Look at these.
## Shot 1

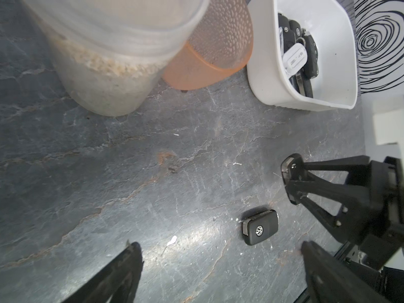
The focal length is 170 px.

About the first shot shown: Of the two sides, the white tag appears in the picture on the right.
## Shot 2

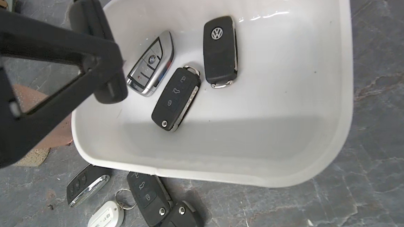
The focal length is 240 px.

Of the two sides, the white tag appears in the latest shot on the left.
